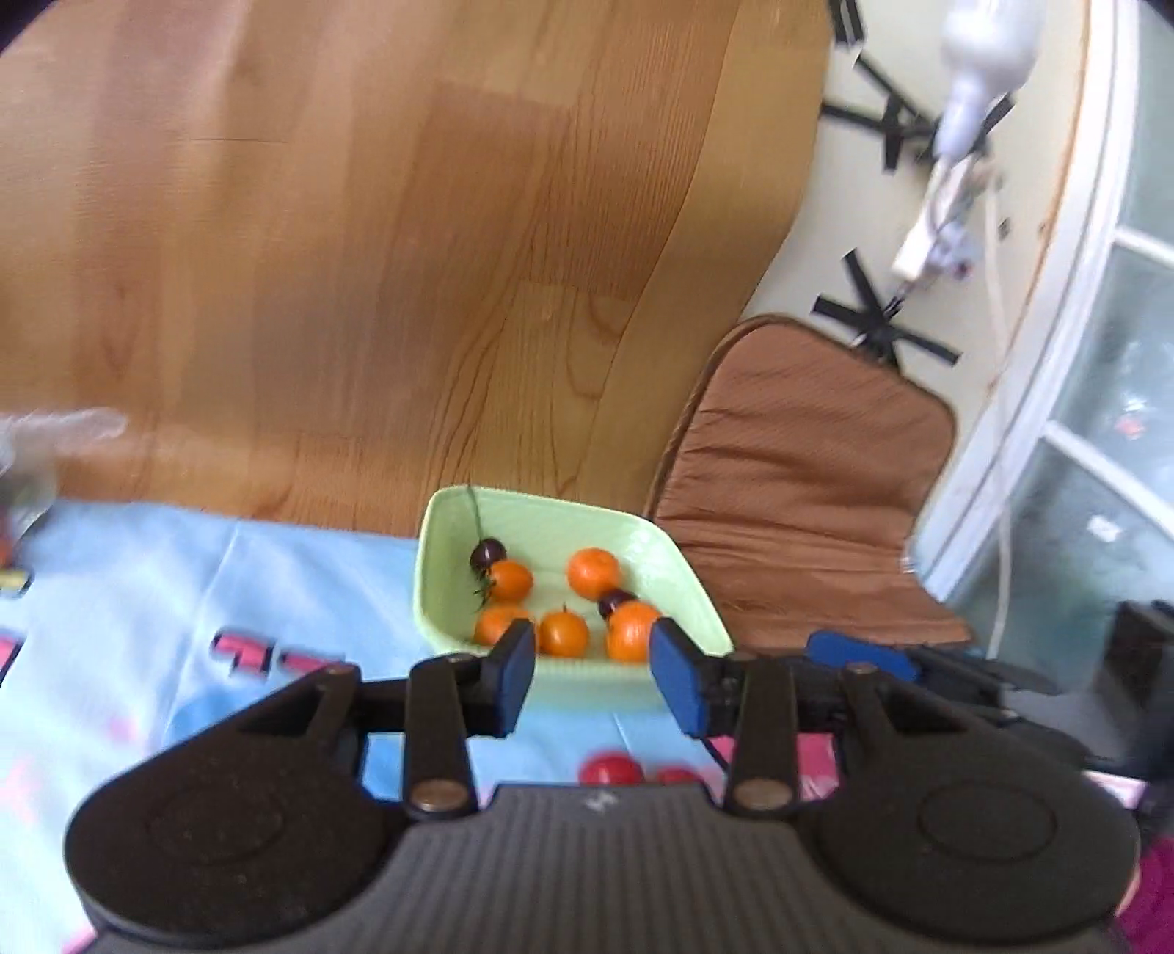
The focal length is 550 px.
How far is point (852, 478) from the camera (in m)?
0.53
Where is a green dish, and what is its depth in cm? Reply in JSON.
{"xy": [540, 531], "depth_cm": 40.3}
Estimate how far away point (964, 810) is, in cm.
4.9
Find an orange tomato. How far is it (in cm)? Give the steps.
Position in the image: (593, 571)
Opposite edges: (570, 585), (616, 559)
Span in the image = sqrt((616 - 570)^2 + (585 - 559)^2) = 53 px
Real span: about 3.8 cm
Distance from the camera = focal length * real span / span in the image = 550 * 3.8 / 53 = 39.4 cm
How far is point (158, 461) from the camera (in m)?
0.33
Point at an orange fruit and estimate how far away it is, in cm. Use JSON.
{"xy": [629, 627], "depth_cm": 32.8}
